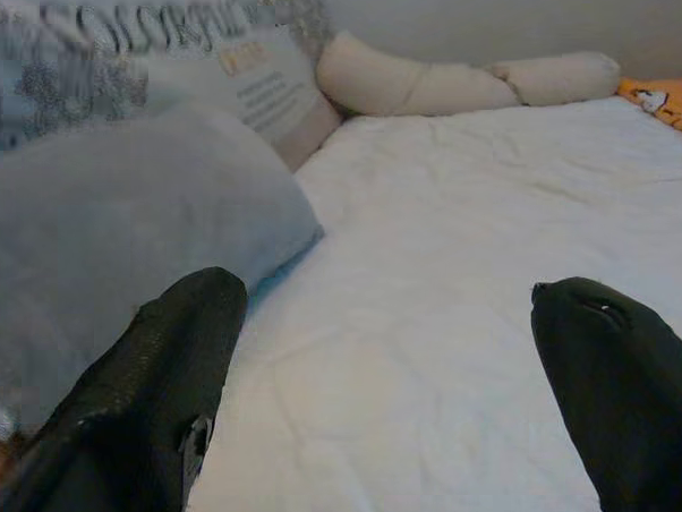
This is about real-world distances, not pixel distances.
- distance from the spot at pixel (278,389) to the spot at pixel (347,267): 200 millimetres
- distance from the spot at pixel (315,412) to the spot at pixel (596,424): 311 millimetres
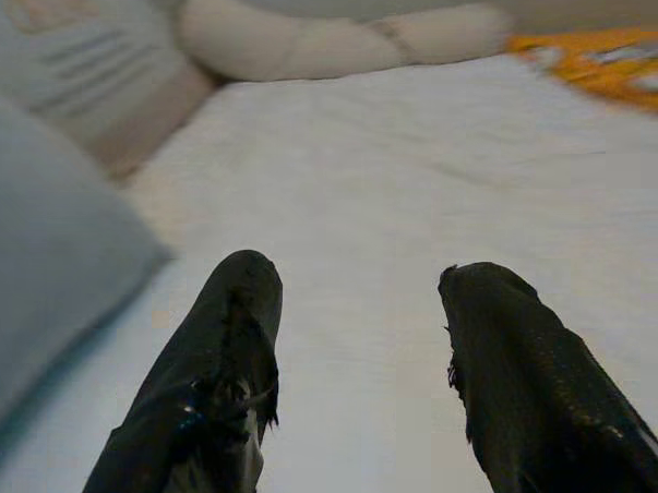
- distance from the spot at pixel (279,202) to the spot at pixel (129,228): 187 millimetres
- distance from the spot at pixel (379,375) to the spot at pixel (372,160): 360 millimetres
